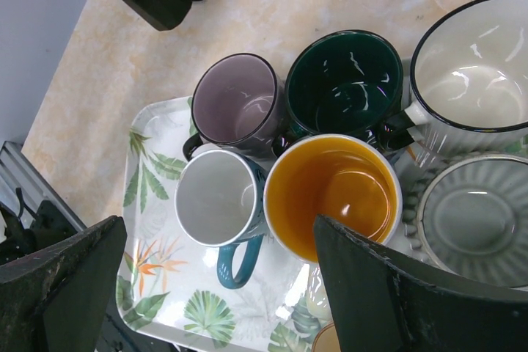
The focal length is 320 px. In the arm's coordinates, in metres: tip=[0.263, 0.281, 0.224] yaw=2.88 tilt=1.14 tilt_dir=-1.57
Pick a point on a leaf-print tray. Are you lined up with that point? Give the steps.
Leaf-print tray: pixel (176, 306)
Spot straight below the gripper: (278, 228)
Error right in the picture ~ -0.184 m
Error up in the picture ~ -0.087 m
Picture right, in the arm's axes = (cos(yaw), sin(yaw)) = (cos(2.88), sin(2.88)) = (-0.966, 0.259)
Picture up, in the arm's axes = (-sin(yaw), cos(yaw)) = (-0.259, -0.966)
Move = error right * picture right + error up * picture up = -0.184 * (-0.966, 0.259) + (-0.087) * (-0.259, -0.966) = (0.200, 0.036) m
New position = tip + move = (0.263, 0.281) + (0.200, 0.036) = (0.463, 0.317) m
Length of the move = sqrt(0.200**2 + 0.036**2) = 0.203 m
Lined up (within 0.02 m)? 0.203 >= 0.02, so no
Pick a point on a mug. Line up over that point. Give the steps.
Mug: pixel (219, 188)
Spot straight below the gripper: (278, 228)
Error right in the picture ~ -0.072 m
Error up in the picture ~ 0.040 m
Picture right, in the arm's axes = (cos(yaw), sin(yaw)) = (cos(2.88), sin(2.88)) = (-0.966, 0.259)
Picture up, in the arm's axes = (-sin(yaw), cos(yaw)) = (-0.259, -0.966)
Move = error right * picture right + error up * picture up = -0.072 * (-0.966, 0.259) + 0.040 * (-0.259, -0.966) = (0.059, -0.057) m
New position = tip + move = (0.263, 0.281) + (0.059, -0.057) = (0.322, 0.224) m
Length of the move = sqrt(0.059**2 + (-0.057)**2) = 0.082 m
Lined up already (within 0.02 m)? 0.082 >= 0.02, so no
